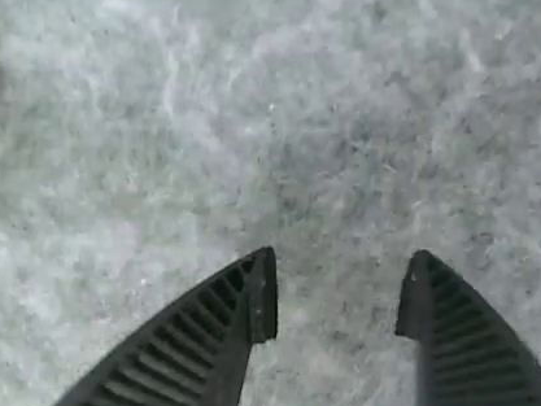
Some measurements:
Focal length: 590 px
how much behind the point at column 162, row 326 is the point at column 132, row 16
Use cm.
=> ~2.6 centimetres.
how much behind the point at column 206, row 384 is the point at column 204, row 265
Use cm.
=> ~4.5 centimetres.
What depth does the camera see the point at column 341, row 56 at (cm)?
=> ~12.8 centimetres.
